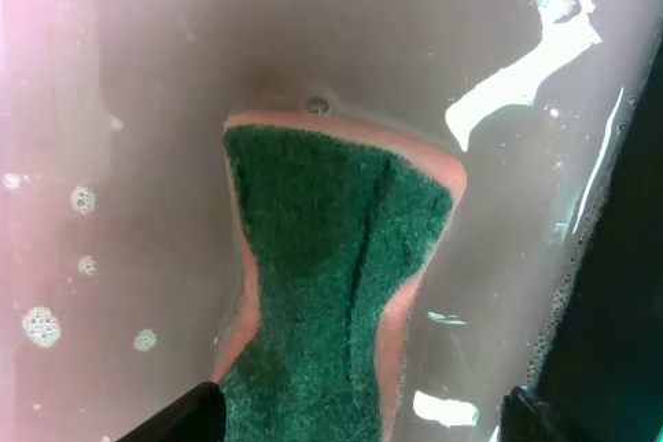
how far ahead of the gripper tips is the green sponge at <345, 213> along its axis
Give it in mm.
14mm

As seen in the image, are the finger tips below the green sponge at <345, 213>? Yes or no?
yes

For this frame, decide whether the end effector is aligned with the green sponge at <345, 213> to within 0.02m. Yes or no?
no

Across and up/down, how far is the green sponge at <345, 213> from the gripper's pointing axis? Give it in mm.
left: 3mm / up: 39mm

